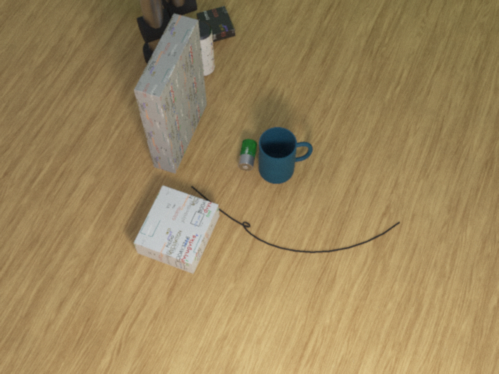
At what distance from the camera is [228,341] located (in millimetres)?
1274

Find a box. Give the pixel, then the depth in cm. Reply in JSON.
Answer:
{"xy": [177, 229], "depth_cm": 132.2}

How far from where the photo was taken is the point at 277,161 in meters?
1.346

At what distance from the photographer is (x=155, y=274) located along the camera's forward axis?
133.6cm

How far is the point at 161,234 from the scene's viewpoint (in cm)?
131.7

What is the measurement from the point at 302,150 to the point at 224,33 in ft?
1.169

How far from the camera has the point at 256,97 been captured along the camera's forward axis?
1.534m

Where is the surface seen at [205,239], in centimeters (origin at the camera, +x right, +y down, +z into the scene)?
(-8.7, 10.4, 133.9)

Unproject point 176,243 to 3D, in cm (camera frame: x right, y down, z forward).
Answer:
(-14.1, 10.9, 130.8)

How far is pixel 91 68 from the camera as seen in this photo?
157.3 cm

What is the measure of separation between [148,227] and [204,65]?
418mm

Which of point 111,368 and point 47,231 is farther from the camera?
point 47,231

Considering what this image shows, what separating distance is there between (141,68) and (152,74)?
37.1cm

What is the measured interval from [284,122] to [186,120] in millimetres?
231

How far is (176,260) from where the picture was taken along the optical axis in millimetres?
1305

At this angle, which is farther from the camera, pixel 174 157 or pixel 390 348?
pixel 174 157

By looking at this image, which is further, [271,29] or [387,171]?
[271,29]

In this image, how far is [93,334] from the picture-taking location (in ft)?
4.202
